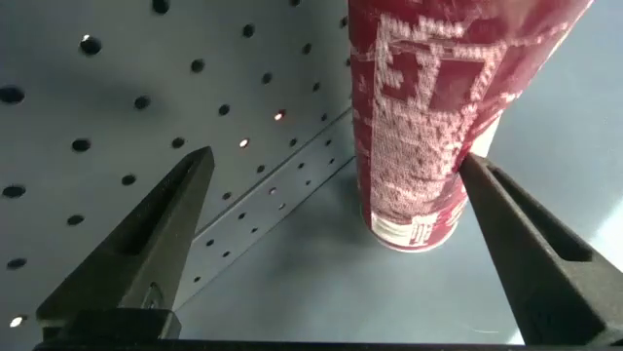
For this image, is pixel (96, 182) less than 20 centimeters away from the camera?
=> Yes.
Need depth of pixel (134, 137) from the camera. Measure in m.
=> 0.122 meters from the camera.
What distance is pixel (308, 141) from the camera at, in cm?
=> It's 20.1 centimeters away.
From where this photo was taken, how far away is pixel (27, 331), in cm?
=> Depth: 14.2 centimeters.
